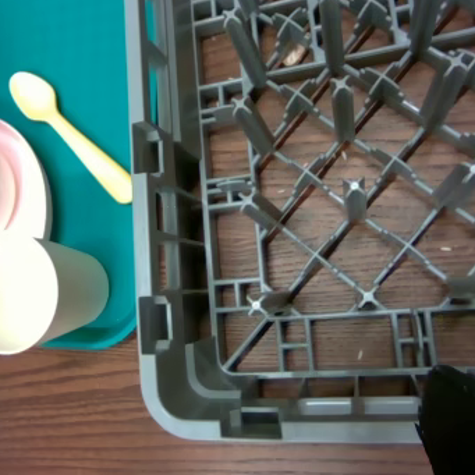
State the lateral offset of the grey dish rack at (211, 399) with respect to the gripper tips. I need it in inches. 0.1 right
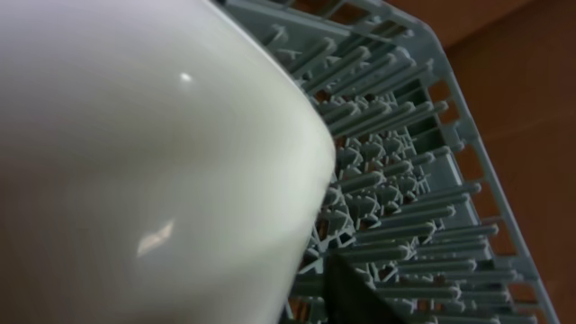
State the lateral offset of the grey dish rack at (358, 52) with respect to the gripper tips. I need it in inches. 3.2 right
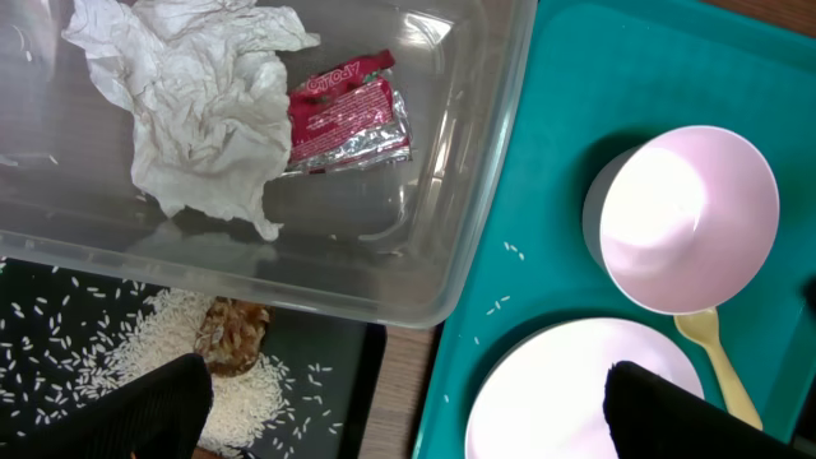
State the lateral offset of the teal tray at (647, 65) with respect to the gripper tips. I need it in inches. 6.6 right
